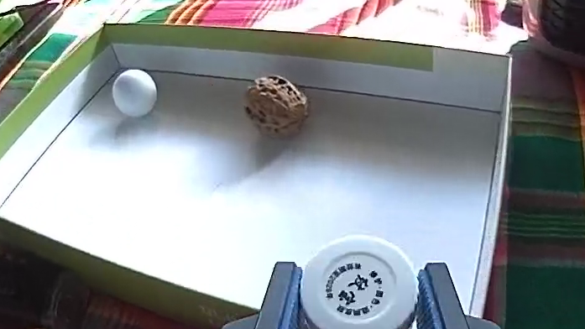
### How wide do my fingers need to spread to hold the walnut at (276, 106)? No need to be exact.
3 centimetres

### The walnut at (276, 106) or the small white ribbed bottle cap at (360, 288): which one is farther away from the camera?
the walnut

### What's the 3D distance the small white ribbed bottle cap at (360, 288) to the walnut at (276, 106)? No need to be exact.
14 centimetres

